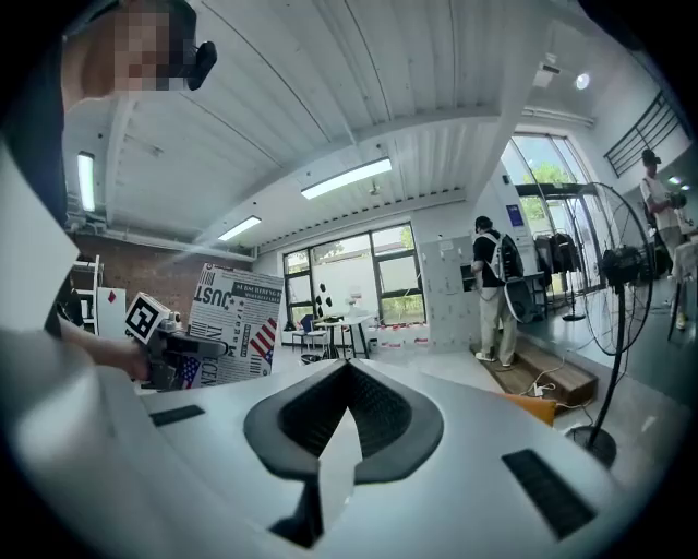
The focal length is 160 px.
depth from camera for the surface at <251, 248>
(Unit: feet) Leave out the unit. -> 15.6
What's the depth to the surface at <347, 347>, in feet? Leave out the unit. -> 11.3
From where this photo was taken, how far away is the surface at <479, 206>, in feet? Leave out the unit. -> 8.9
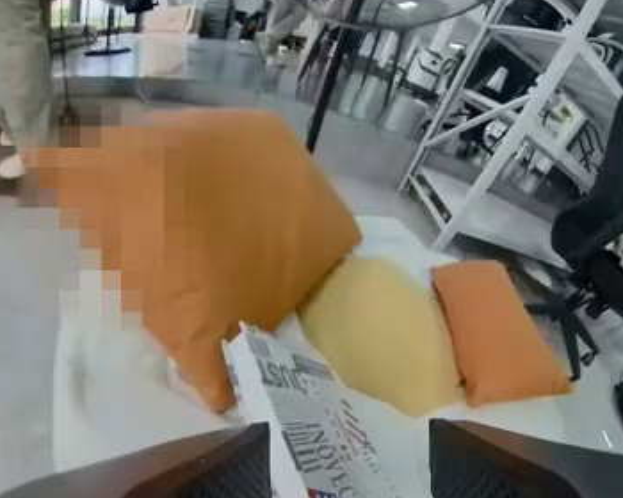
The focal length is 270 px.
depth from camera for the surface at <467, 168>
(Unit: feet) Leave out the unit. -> 5.1
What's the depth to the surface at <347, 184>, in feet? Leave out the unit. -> 4.9
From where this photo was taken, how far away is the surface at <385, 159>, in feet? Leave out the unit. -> 5.0
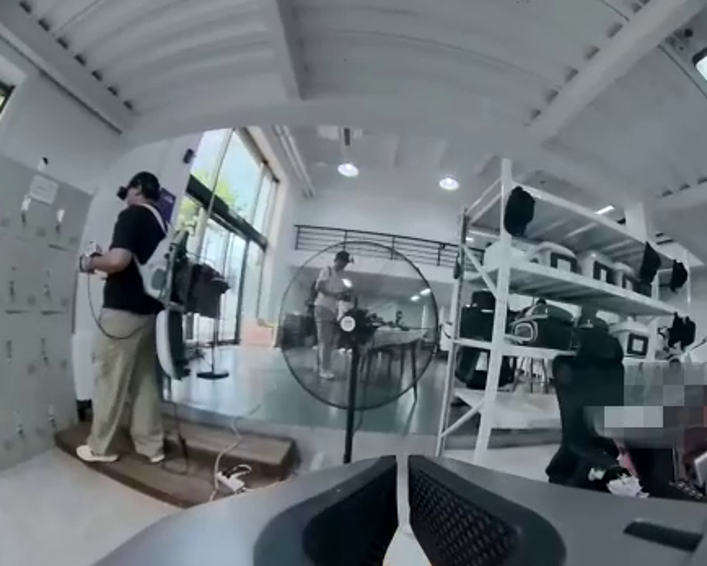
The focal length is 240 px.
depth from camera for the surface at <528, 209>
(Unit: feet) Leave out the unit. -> 3.4
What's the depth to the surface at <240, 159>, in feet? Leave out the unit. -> 17.0
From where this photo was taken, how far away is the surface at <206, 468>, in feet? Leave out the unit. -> 3.9
